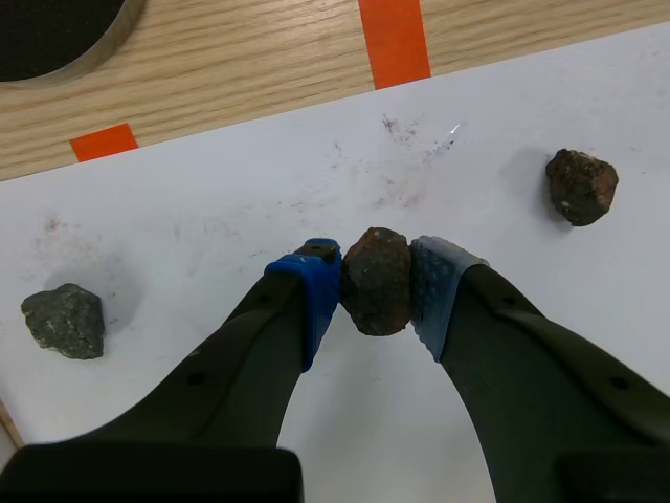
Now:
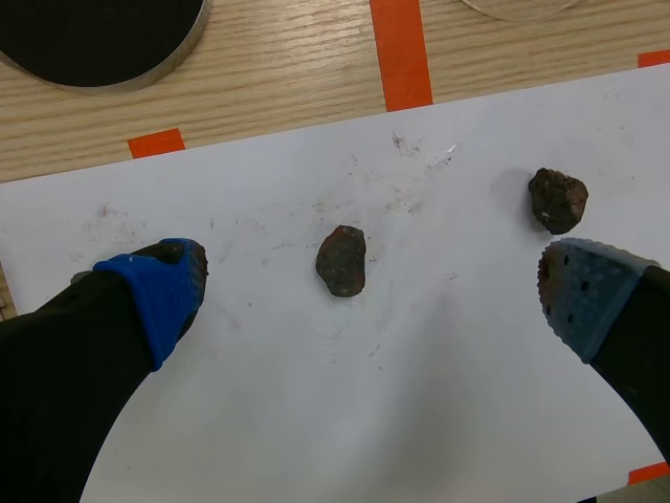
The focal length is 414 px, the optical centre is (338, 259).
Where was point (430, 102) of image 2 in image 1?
[428, 74]
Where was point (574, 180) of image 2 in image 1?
[601, 164]
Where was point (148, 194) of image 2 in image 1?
[100, 202]
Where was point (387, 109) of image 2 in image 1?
[376, 86]
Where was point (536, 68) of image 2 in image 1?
[557, 25]
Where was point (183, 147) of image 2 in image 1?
[136, 145]
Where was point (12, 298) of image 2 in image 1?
out of view
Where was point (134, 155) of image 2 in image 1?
[79, 158]
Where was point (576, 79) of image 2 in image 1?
[606, 35]
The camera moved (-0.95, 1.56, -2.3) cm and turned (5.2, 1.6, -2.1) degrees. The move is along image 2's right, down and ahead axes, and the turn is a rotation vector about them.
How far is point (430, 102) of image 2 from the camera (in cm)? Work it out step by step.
In image 1: (428, 74)
Lens distortion: small
Without the rotation = (428, 74) rotated by (-5.2, -1.6, 2.1) degrees = (419, 121)
Parallax in y = 121 − 102 = 19 px
Pixels from centre = 121 − 259 = -138 px
Depth = (focal length × move down − pixels from centre × move ahead) ÷ parallax = (414 × 1.56 − (-138) × (-2.3)) ÷ 19 = (645.84 − 317.4) ÷ 19 = 328.44 ÷ 19 = 17.3 cm
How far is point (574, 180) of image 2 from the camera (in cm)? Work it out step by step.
In image 1: (601, 164)
Lens distortion: small
Without the rotation = (601, 164) rotated by (-5.2, -1.6, 2.1) degrees = (584, 213)
Parallax in y = 213 − 180 = 33 px
Pixels from centre = 213 − 259 = -46 px
Depth = (focal length × move down − pixels from centre × move ahead) ÷ parallax = (414 × 1.56 − (-46) × (-2.3)) ÷ 33 = (645.84 − 105.8) ÷ 33 = 540.04 ÷ 33 = 16.4 cm
